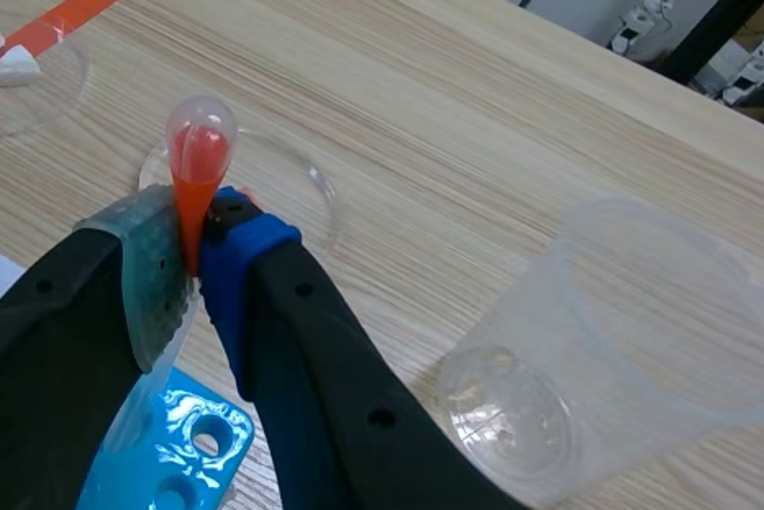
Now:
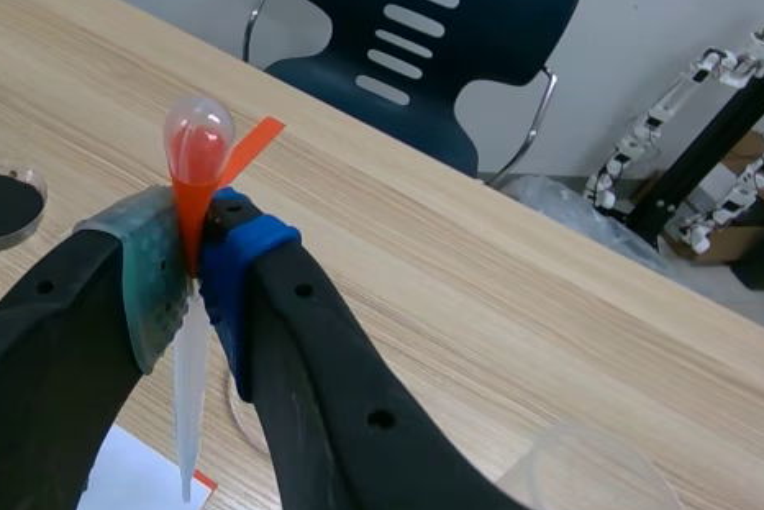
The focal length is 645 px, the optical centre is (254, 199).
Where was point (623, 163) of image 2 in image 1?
[630, 39]
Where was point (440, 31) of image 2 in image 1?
out of view
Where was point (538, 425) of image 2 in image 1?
[553, 250]
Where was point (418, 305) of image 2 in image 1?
[400, 112]
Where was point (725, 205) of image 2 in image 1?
[737, 83]
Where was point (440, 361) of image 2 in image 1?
[427, 175]
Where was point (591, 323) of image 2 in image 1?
[616, 141]
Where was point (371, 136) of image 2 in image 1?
out of view
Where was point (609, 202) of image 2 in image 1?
hidden
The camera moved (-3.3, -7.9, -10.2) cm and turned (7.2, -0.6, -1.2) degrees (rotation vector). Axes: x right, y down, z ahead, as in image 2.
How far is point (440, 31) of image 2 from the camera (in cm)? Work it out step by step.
Match in image 1: out of view, so can't triangulate
Depth ≈ 110.2 cm
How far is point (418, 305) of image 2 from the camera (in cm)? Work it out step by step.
Match in image 1: (400, 112)
Lens distortion: small
With the camera's turn undone = (400, 112) rotated by (-7.2, 0.6, 1.2) degrees = (407, 197)
Parallax in y = 197 - 305 = -108 px
Pixels from centre = 197 - 199 = -2 px
Depth = (focal length * move down - pixels from centre * move ahead) / parallax = (645 * (-7.9) - (-2) * (-10.2)) / (-108) = (-5095.5 - 20.4) / (-108) = -5115.9 / (-108) = 47.4 cm
